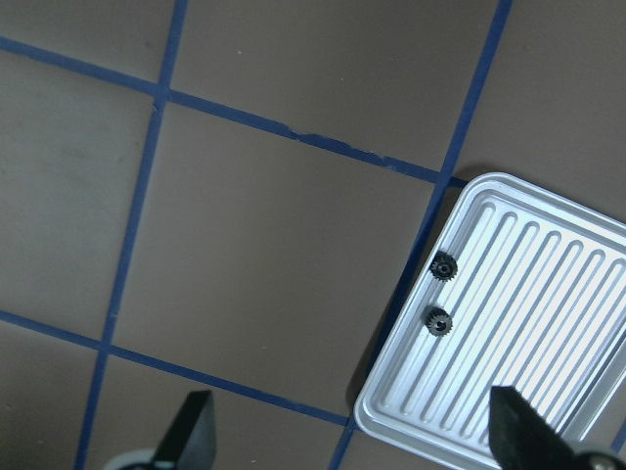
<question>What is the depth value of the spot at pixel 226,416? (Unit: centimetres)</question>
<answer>Approx. 43.5 centimetres.</answer>
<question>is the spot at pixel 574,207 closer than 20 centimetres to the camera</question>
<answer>No.</answer>
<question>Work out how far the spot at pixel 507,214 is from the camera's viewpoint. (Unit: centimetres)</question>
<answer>Approx. 37.1 centimetres.</answer>
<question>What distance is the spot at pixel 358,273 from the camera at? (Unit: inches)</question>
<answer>Approx. 15.5 inches.</answer>
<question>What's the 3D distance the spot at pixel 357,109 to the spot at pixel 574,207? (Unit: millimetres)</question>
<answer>Approx. 189 millimetres.</answer>
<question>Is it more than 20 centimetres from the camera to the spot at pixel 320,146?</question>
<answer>Yes.</answer>
